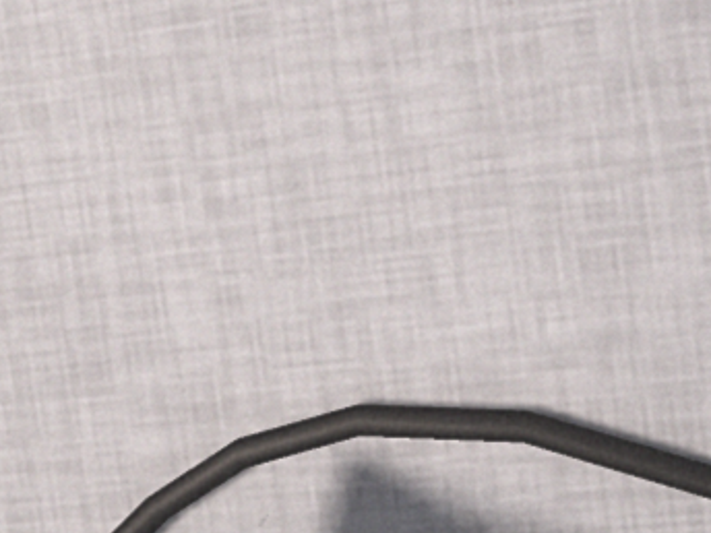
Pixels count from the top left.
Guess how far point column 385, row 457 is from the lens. In camera coordinates, point column 385, row 457 has a depth of 14.4 cm.
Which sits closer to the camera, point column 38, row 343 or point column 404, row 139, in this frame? Between point column 38, row 343 and point column 404, row 139, the one more in the foreground is point column 404, row 139.
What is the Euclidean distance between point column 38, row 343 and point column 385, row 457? The distance separating point column 38, row 343 and point column 385, row 457 is roughly 5.8 cm.
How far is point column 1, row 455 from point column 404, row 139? The 3D distance between point column 1, row 455 and point column 404, row 139 comes to 8.3 cm.
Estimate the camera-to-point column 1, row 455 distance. From the viewpoint of this photo, point column 1, row 455 is 16.0 cm away.
